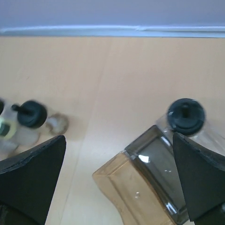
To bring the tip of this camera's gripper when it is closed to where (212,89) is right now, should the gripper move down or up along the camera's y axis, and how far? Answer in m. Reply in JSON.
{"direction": "up", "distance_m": 0.071}

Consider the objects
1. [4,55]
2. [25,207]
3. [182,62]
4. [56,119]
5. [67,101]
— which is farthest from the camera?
[4,55]

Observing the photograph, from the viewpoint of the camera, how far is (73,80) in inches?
20.76

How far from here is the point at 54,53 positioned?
0.58m

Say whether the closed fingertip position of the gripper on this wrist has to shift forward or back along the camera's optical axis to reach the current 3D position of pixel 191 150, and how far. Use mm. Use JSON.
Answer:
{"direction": "back", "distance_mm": 48}

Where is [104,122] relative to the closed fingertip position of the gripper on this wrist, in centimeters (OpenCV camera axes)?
(-2.5, 0.3, 30.8)

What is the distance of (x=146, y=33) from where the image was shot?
503 millimetres

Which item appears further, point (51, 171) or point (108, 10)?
point (108, 10)

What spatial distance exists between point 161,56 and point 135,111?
15.7 centimetres

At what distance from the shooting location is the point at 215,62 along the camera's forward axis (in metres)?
0.41

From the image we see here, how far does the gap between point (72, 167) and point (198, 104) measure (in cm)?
31.6

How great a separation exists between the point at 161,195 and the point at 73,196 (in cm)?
19.9

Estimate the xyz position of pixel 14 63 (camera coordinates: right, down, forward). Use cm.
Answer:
(-32.4, -16.4, 63.3)

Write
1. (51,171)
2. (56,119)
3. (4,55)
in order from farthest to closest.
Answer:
(4,55), (56,119), (51,171)

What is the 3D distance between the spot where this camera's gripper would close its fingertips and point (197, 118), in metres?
0.18

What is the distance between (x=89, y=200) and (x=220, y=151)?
296mm

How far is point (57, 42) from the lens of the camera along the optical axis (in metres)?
0.59

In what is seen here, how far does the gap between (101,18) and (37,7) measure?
198 mm

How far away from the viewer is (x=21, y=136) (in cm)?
45.9

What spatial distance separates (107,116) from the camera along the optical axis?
0.46 metres

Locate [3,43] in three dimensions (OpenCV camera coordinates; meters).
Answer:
(-0.387, -0.245, 0.685)

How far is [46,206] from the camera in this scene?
0.376 feet

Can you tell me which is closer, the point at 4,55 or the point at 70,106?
the point at 70,106

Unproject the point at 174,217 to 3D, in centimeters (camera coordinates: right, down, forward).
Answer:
(11.2, 19.0, 32.4)

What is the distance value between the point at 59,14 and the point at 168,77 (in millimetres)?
385

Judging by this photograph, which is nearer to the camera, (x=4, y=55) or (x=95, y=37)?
(x=95, y=37)

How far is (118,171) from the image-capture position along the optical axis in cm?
40.2
